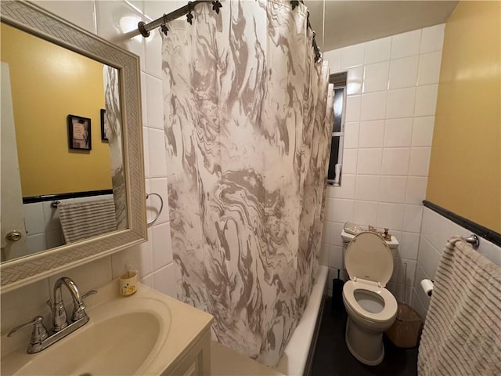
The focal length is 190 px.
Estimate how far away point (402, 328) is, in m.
1.493
